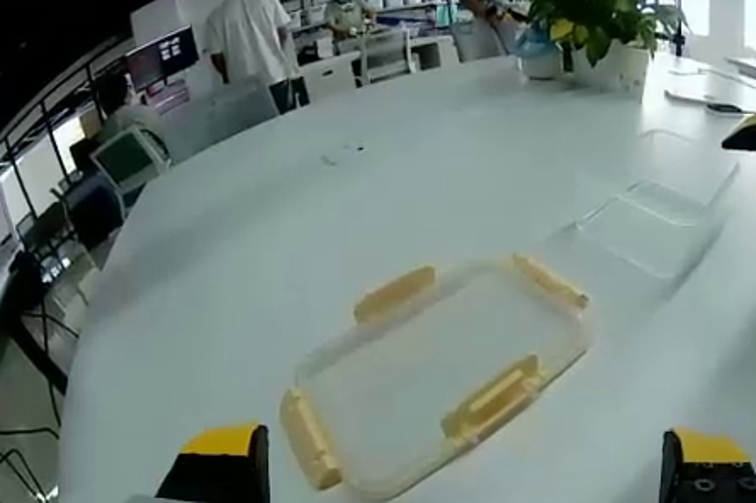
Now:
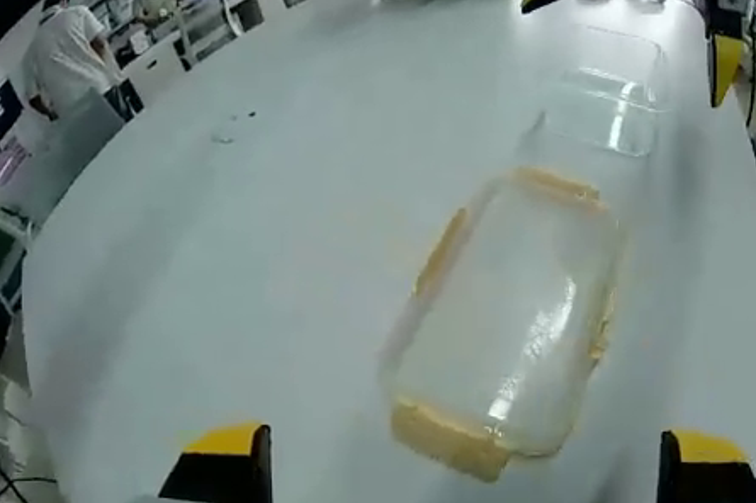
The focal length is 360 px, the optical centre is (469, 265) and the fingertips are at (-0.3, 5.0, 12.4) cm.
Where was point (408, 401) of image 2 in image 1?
[297, 394]
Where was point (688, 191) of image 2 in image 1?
[700, 324]
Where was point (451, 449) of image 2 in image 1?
[303, 447]
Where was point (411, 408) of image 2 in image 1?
[294, 398]
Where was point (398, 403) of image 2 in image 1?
[289, 391]
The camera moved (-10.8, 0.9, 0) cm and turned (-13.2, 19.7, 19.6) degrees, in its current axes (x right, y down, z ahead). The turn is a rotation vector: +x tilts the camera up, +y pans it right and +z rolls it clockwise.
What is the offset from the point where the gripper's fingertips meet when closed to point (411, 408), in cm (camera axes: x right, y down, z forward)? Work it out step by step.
In image 1: (294, 398)
Lens distortion: too large to triangulate
Depth ≈ 16.3 cm
Right of the camera ≈ -2.8 cm
Down from the camera ≈ 6.9 cm
From the fingertips = (right, down, depth) − fingertips = (-2.8, 6.9, 16.3) − (-0.3, 5.0, 12.4) = (-2.5, 1.9, 3.9) cm
Between the fingers? no
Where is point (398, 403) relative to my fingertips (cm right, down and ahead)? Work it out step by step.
In image 1: (289, 391)
Lens distortion: too large to triangulate
Depth ≈ 16.5 cm
Right of the camera ≈ -3.5 cm
Down from the camera ≈ 6.8 cm
From the fingertips = (right, down, depth) − fingertips = (-3.5, 6.8, 16.5) − (-0.3, 5.0, 12.4) = (-3.2, 1.8, 4.1) cm
Between the fingers? no
